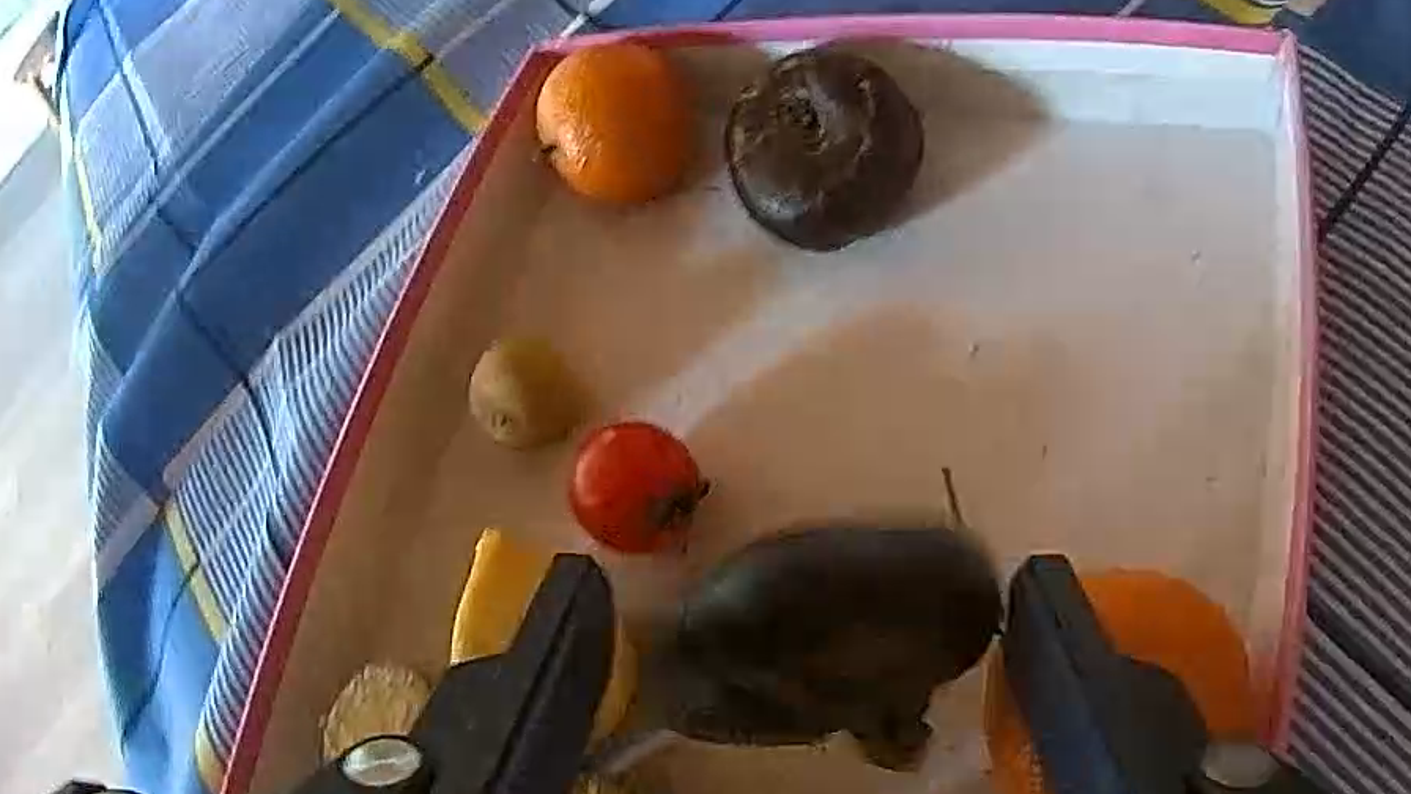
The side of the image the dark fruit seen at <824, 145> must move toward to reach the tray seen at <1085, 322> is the right.
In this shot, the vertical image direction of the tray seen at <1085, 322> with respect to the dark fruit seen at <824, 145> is down.
